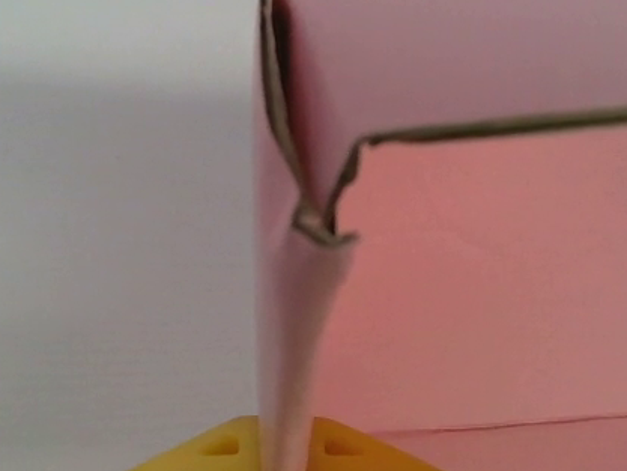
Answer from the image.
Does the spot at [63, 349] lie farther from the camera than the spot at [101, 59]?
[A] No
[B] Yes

[A]

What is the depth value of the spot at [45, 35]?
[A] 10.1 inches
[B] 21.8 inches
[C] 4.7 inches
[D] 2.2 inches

[A]

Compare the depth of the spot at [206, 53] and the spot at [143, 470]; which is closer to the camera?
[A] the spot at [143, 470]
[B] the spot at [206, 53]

[A]

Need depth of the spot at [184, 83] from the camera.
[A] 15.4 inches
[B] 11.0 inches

[B]

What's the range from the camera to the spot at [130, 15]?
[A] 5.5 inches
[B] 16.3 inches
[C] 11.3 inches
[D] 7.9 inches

[C]

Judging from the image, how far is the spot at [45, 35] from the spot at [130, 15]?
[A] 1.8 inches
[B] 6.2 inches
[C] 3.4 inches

[A]

